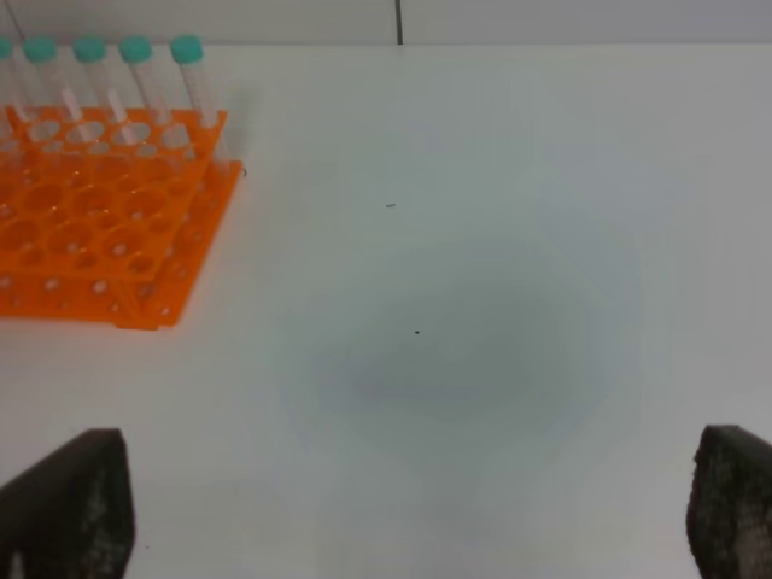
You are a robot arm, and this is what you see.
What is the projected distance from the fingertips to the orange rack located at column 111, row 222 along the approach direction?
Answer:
363 mm
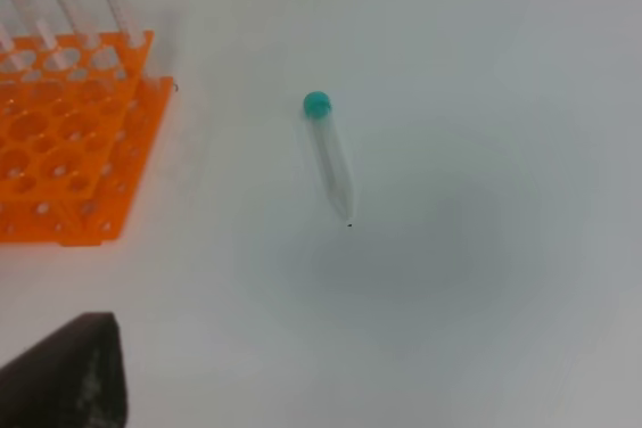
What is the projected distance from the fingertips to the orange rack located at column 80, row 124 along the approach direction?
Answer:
367 mm
